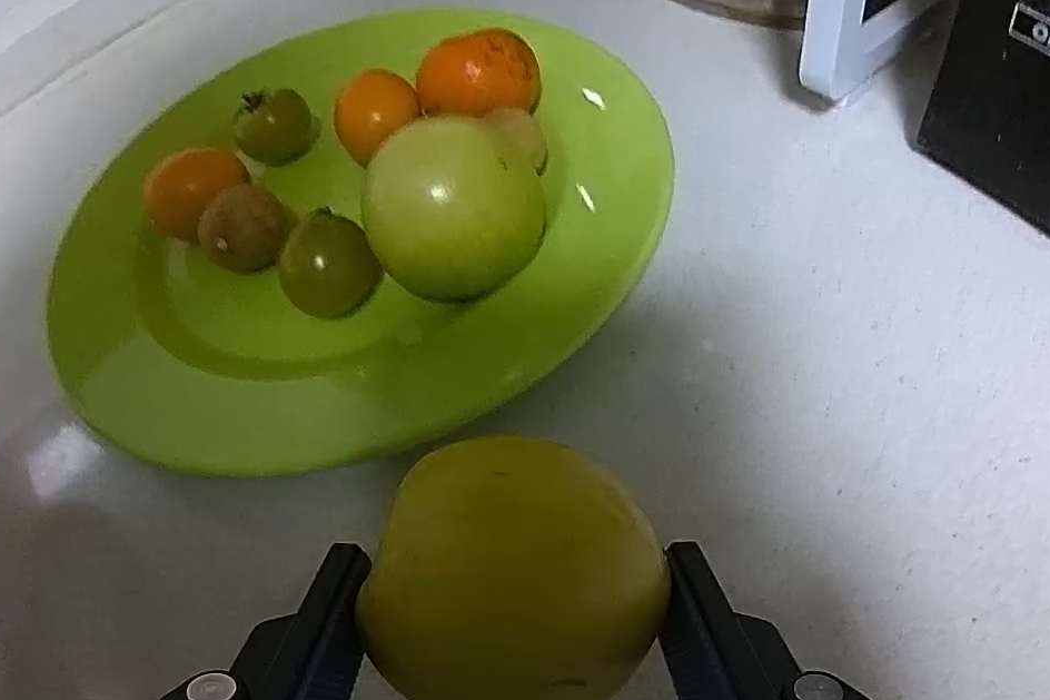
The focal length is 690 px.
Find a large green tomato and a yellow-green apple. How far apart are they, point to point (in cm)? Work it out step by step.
Large green tomato: pixel (455, 209), depth: about 16.4 cm
Yellow-green apple: pixel (511, 582), depth: about 8.8 cm
Difference in the image plane: about 6.9 cm
Depth difference = 16.4 - 8.8 = 7.6 cm
Distance = sqrt(difference in the image plane^2 + depth difference^2) = sqrt(6.9^2 + 7.6^2) = 10.3 cm
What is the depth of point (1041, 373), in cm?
16.1
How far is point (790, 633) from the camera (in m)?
0.135
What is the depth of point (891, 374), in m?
0.168
